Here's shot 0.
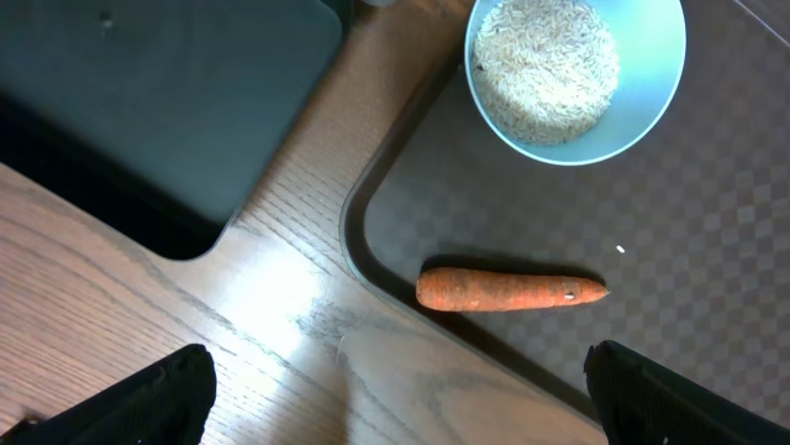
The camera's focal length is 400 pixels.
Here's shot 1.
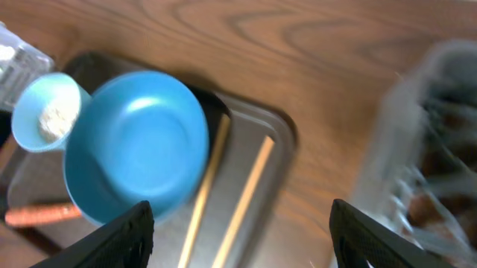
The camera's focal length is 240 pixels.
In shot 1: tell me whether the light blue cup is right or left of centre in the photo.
Left
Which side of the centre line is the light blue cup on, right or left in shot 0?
Right
